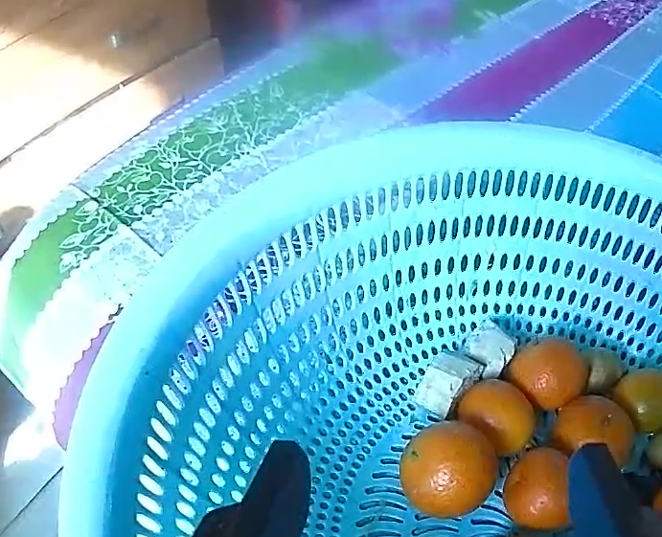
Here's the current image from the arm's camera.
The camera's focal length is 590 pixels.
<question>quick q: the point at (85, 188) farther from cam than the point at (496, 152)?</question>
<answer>yes</answer>
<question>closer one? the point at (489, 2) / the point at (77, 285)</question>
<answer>the point at (77, 285)</answer>
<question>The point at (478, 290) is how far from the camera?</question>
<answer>30.2 cm</answer>
